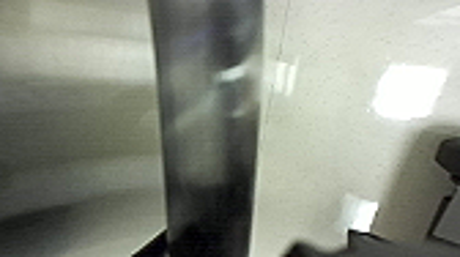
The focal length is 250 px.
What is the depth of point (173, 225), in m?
0.095
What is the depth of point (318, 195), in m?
0.832
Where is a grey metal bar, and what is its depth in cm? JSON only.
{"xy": [206, 28], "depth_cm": 7.0}
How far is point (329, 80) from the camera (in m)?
0.726
